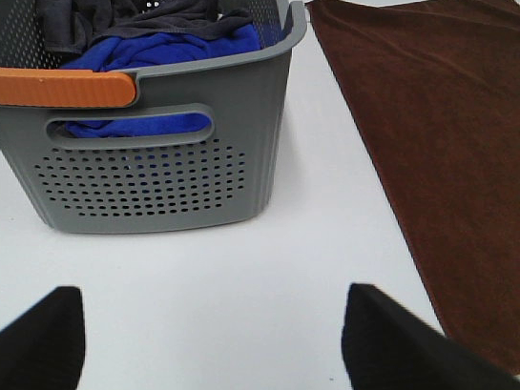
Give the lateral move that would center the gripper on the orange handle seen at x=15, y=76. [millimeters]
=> Left 121 mm.
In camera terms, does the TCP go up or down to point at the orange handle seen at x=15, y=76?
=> Up.
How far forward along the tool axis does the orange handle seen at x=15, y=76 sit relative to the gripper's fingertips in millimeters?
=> 205 mm.
